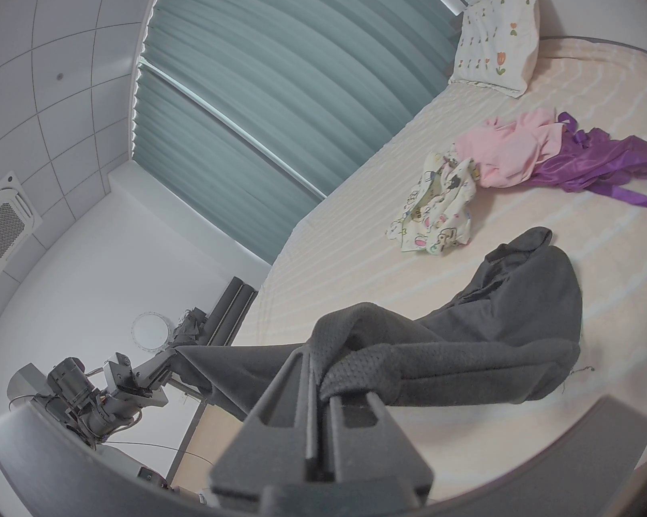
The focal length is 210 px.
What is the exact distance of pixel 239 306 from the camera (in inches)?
102.30

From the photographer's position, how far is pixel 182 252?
2.466 m

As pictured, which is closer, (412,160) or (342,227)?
(412,160)

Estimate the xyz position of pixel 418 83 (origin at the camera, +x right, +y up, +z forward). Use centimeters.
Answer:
(67.6, 117.8, 106.4)

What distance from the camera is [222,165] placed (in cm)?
196.8

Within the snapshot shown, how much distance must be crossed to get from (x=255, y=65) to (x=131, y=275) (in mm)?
2766

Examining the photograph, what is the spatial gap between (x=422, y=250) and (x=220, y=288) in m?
2.802

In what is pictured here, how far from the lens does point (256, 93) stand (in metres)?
1.344

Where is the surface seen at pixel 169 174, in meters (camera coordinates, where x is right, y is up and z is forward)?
(-2.079, 1.105, 2.237)

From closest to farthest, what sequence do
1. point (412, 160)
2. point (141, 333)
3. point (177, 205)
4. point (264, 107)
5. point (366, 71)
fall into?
1. point (412, 160)
2. point (366, 71)
3. point (264, 107)
4. point (141, 333)
5. point (177, 205)

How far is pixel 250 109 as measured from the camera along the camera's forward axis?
1.457 m

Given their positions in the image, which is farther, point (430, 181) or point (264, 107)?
point (264, 107)

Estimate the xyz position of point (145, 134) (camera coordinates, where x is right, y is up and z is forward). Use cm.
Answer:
(-225.8, 154.2, 180.5)

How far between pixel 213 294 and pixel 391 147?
2.688 metres

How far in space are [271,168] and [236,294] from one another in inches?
67.58

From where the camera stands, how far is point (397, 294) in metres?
0.429

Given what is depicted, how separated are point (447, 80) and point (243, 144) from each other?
1.805 m

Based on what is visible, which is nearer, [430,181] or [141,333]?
[430,181]

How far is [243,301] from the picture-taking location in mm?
2666

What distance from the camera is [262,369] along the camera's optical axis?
22.5cm

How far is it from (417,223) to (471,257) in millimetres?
156

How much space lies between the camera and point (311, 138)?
1572mm

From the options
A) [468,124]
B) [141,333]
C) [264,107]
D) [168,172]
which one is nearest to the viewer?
[468,124]
